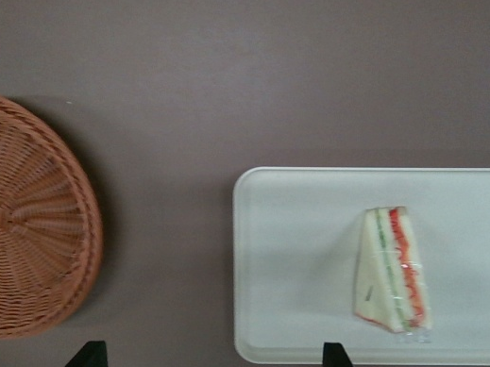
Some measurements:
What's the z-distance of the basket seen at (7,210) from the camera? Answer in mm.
443 millimeters

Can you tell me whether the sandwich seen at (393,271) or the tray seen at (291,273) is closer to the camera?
the sandwich

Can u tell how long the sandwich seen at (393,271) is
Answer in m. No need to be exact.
0.14 meters

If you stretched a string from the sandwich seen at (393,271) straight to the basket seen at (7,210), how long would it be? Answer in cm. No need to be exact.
46 centimeters

